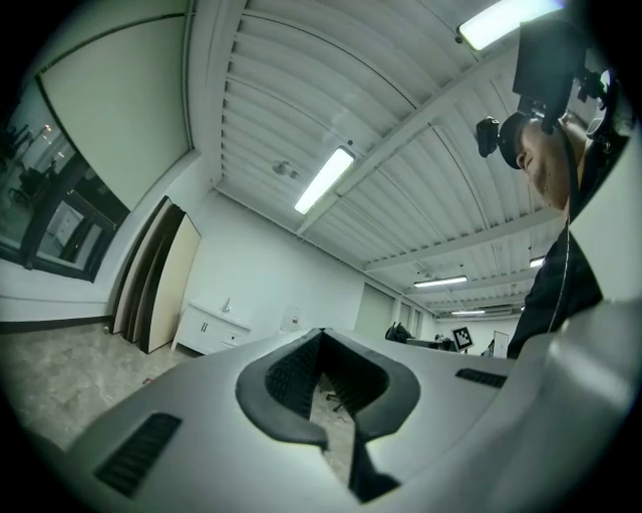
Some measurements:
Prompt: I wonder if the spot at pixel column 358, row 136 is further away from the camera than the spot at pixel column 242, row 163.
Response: No.

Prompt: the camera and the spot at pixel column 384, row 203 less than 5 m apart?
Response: Yes.

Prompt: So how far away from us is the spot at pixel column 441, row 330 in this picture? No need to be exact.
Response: 4.9 m.

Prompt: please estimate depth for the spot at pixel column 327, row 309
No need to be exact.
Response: 3.3 m.

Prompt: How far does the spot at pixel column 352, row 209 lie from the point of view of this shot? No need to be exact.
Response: 2.4 m.

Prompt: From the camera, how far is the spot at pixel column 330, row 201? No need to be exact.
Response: 2.1 m.

